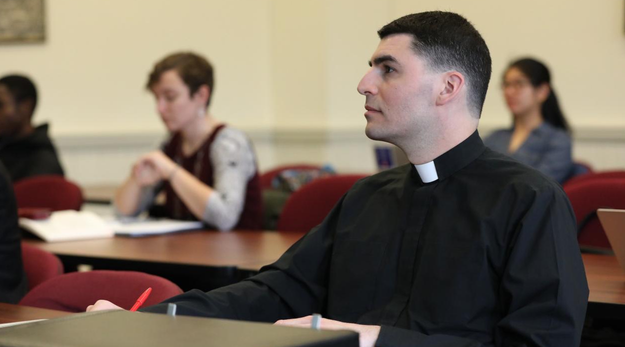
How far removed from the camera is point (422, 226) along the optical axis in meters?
1.72

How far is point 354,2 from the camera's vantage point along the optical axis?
603cm

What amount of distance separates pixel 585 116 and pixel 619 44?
0.48 m

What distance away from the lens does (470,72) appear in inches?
69.1

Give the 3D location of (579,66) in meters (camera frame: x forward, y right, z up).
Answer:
(5.36, 1.64, 0.66)

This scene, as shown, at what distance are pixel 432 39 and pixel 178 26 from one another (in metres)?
4.45

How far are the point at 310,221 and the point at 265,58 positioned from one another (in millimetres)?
3304

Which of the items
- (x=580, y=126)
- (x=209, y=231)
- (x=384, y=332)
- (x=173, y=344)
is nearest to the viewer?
(x=173, y=344)

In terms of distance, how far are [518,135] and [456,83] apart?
3336 millimetres

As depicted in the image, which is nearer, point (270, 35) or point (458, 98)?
point (458, 98)

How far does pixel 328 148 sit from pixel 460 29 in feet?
14.0

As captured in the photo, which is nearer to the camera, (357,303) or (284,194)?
(357,303)

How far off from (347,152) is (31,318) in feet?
14.6

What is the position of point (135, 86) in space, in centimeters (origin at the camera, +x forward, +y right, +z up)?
(580, -117, 58)

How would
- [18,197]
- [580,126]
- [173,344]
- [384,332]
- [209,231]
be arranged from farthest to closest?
1. [580,126]
2. [18,197]
3. [209,231]
4. [384,332]
5. [173,344]

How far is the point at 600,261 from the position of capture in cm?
233

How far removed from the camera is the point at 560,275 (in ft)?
4.81

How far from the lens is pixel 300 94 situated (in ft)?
20.2

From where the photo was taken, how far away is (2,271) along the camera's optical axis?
240 centimetres

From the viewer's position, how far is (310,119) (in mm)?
6115

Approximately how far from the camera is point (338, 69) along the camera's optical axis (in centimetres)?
604

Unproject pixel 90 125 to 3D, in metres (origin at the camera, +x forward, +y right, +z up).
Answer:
(5.68, -1.44, 0.31)

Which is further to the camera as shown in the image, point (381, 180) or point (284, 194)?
point (284, 194)
